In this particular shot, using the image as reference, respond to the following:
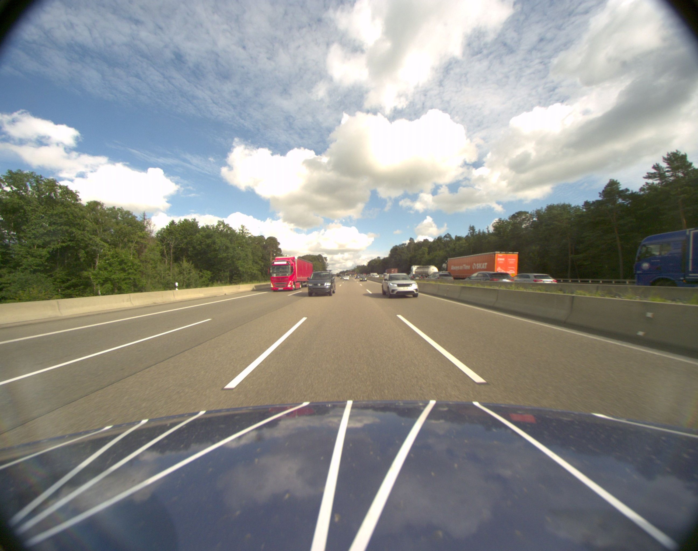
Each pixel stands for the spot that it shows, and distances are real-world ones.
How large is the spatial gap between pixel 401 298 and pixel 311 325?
9.94 m

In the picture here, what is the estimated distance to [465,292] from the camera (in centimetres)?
1331

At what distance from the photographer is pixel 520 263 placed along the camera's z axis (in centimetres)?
2715

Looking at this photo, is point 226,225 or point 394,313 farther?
point 226,225

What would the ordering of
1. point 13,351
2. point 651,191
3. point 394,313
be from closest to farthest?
point 13,351 < point 394,313 < point 651,191

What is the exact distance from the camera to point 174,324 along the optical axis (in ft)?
31.0

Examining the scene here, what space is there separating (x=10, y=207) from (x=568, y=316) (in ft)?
232

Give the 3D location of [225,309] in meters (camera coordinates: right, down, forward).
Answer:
(-6.99, 1.72, 13.68)

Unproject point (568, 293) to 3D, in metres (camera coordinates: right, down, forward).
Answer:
(7.52, 0.52, 8.45)

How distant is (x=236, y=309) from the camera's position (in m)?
13.5

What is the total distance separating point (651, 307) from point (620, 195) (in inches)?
2228

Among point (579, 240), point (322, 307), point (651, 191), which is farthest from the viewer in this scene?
point (579, 240)

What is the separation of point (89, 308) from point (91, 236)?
44.7 meters

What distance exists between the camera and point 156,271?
50.2 m

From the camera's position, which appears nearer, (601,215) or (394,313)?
(394,313)

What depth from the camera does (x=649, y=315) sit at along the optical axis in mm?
5090

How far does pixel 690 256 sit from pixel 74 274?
267 feet

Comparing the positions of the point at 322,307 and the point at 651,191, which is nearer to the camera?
the point at 322,307

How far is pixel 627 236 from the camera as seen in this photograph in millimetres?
44926

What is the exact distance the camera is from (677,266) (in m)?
12.2

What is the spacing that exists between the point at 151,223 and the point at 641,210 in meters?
110

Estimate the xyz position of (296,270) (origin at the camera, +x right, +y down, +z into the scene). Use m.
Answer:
(-6.51, -0.89, 29.53)

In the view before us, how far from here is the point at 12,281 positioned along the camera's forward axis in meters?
38.1
